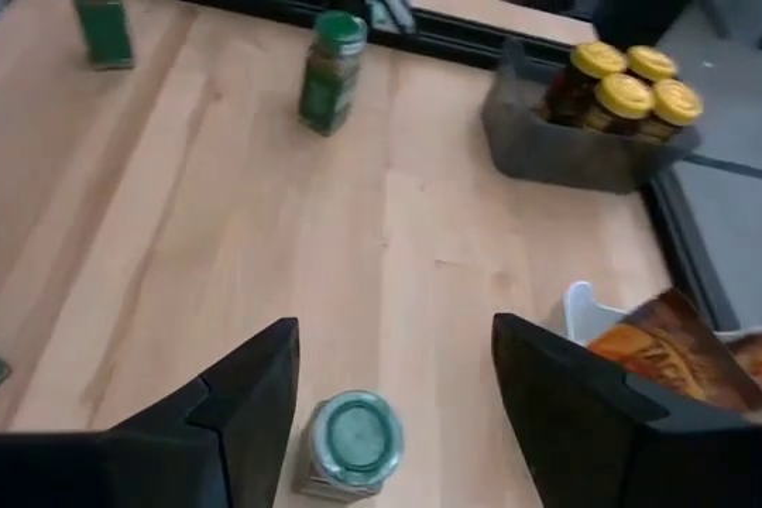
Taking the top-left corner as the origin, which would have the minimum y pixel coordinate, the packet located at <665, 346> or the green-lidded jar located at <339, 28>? The green-lidded jar.
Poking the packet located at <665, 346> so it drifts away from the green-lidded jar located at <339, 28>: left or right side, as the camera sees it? Left.
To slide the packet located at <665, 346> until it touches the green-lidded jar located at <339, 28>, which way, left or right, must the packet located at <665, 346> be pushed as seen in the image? Left.
